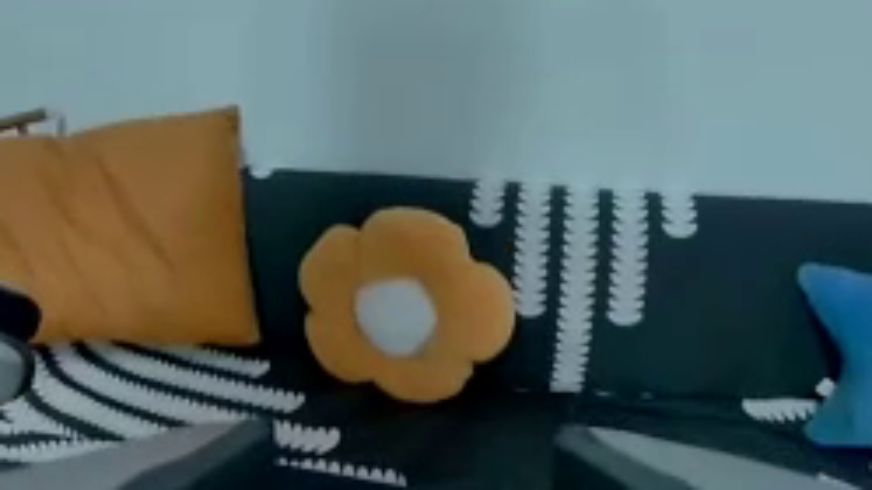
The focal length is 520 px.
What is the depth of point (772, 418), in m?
0.62
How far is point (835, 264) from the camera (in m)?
0.59
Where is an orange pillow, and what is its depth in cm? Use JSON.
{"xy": [120, 225], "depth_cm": 77.0}
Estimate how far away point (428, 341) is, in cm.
71.6
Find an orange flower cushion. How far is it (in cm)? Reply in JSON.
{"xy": [407, 309], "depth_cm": 71.9}
